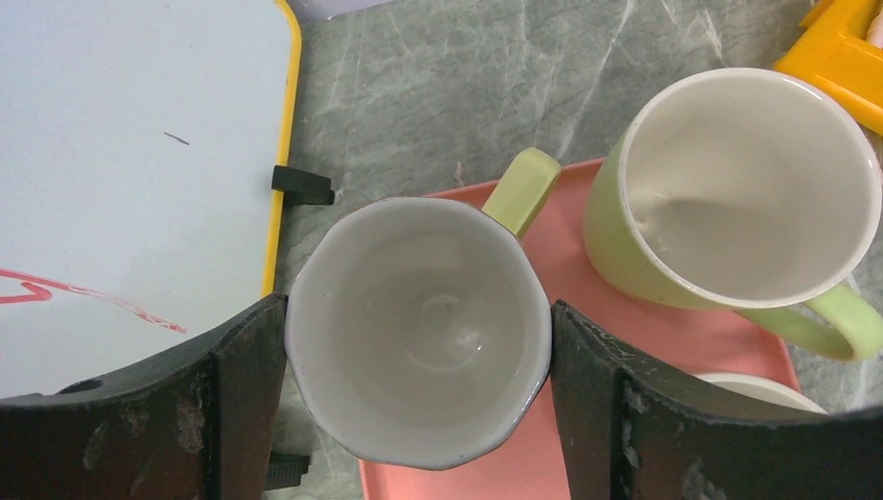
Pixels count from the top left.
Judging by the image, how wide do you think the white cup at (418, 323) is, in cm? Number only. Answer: 7.5
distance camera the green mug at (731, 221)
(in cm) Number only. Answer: 20.1
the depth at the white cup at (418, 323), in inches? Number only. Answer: 6.4
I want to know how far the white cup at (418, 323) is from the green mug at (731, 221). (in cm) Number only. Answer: 15.0
